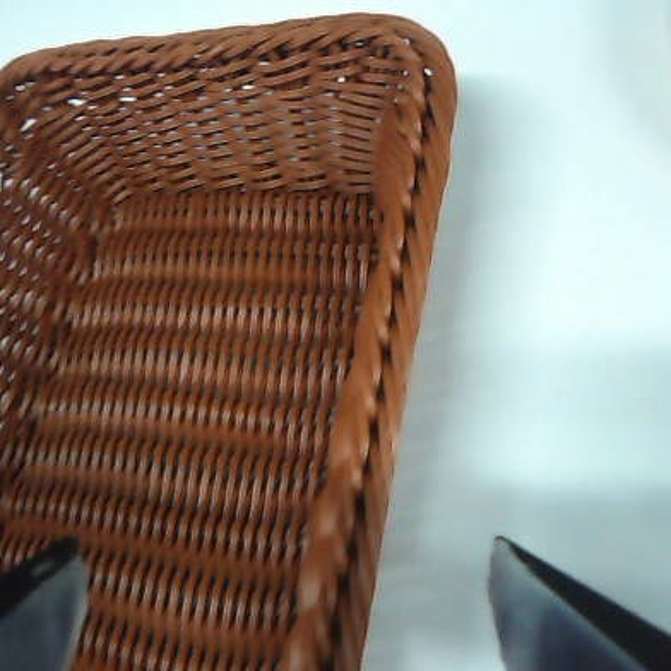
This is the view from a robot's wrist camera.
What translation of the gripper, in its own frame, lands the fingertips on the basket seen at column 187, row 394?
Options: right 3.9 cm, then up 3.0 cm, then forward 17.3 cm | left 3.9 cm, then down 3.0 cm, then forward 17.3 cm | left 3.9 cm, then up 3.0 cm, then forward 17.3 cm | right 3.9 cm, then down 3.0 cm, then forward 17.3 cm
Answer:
left 3.9 cm, then down 3.0 cm, then forward 17.3 cm
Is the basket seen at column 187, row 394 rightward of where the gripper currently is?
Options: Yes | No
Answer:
No
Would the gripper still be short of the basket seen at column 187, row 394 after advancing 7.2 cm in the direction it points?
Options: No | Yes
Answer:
Yes
